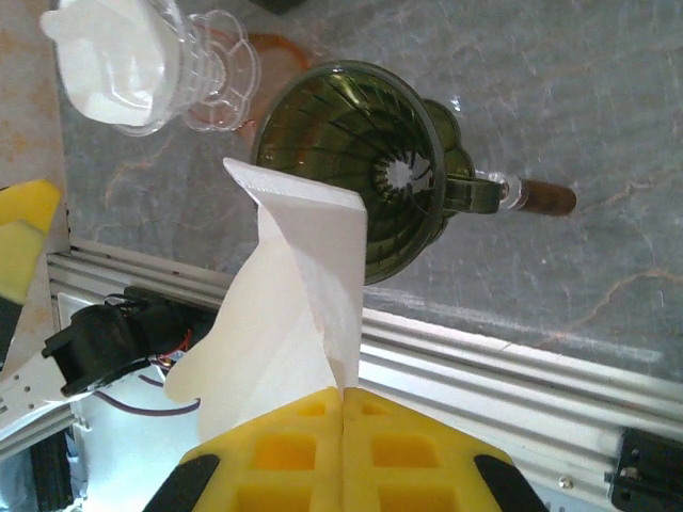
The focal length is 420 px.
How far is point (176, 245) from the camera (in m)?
0.540
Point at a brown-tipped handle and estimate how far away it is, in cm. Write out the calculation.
Pixel: (551, 200)
Endpoints: (545, 215), (550, 183)
Size in the image = sqrt((550 - 545)**2 + (215 - 183)**2) = 32 px
Actual size ~ 2.1 cm
Depth = focal length * actual size / size in the image = 420 * 2.1 / 32 = 27.6 cm
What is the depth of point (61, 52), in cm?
29.0
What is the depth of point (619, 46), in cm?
28.7
